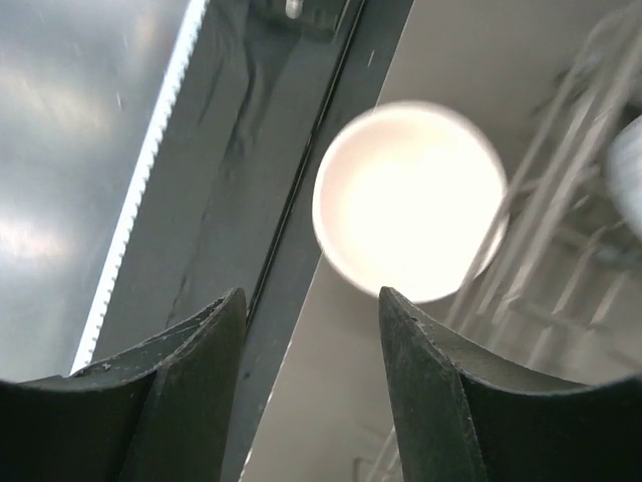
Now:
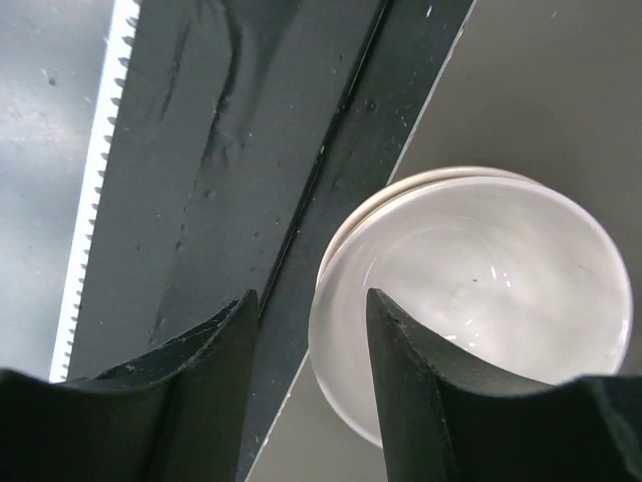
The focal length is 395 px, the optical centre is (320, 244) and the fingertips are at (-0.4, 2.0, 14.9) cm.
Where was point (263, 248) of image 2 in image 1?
[268, 214]
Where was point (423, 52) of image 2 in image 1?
[370, 80]
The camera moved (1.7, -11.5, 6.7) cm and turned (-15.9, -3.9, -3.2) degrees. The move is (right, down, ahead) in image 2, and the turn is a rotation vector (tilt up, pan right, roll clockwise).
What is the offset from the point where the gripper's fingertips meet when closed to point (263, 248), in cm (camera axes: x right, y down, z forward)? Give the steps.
In image 1: (268, 214)
Lens distortion: small
Corrected for the turn = (268, 214) rotated by (15.9, 3.9, 3.2) degrees = (298, 97)
Shift in y = 97 - 248 = -151 px
Pixels from centre = 97 - 244 = -147 px
Depth = (focal length * move down - pixels from centre * move ahead) / shift = (395 * (-11.5) - (-147) * 6.7) / (-151) = (-4542.5 - (-984.9)) / (-151) = -3557.6 / (-151) = 23.6 cm
Right of the camera = (x - centre x) * depth / focal length = (263 - 320) * 23.6 / 395 = -3.4 cm
Down from the camera = (y - centre y) * depth / focal length = (248 - 244) * 23.6 / 395 = 0.2 cm
Offset = (right, down, depth) - fingertips = (-3.4, 0.2, 23.6) - (-0.4, 2.0, 14.9) = (-3.0, -1.8, 8.7) cm
Is that point where the fingertips would close? no
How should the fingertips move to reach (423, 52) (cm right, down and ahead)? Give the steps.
In image 1: (370, 80)
Lens distortion: small
Corrected for the turn = (370, 80) rotated by (15.9, 3.9, 3.2) degrees = (424, -68)
Shift in y = -68 - 52 = -120 px
Pixels from centre = -68 - 244 = -312 px
Depth = (focal length * move down - pixels from centre * move ahead) / shift = (395 * (-11.5) - (-312) * 6.7) / (-120) = (-4542.5 - (-2090.4)) / (-120) = -2452.1 / (-120) = 20.4 cm
Right of the camera = (x - centre x) * depth / focal length = (423 - 320) * 20.4 / 395 = 5.3 cm
Down from the camera = (y - centre y) * depth / focal length = (52 - 244) * 20.4 / 395 = -9.9 cm
Offset = (right, down, depth) - fingertips = (5.3, -9.9, 20.4) - (-0.4, 2.0, 14.9) = (5.7, -11.9, 5.5) cm
Is that point where the fingertips would close? no
